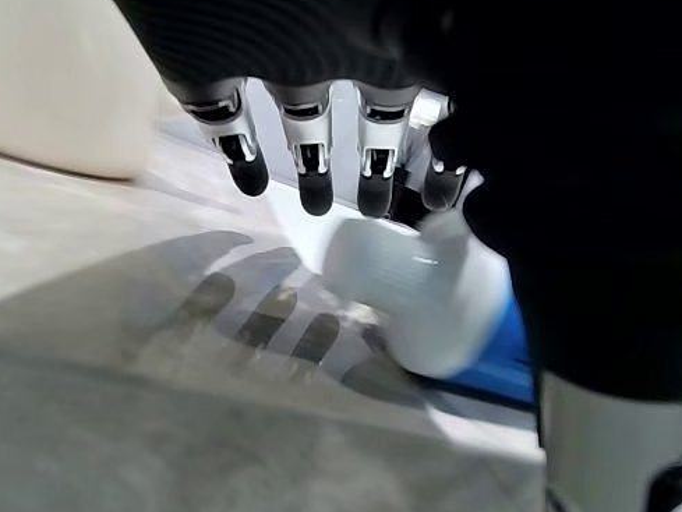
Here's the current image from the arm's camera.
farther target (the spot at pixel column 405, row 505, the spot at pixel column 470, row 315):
The spot at pixel column 470, row 315.
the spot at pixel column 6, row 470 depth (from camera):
7.8 cm.
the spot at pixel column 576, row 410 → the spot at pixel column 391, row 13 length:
6.3 cm.
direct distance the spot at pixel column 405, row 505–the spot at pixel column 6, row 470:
8.8 cm.
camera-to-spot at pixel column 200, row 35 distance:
8.0 cm.
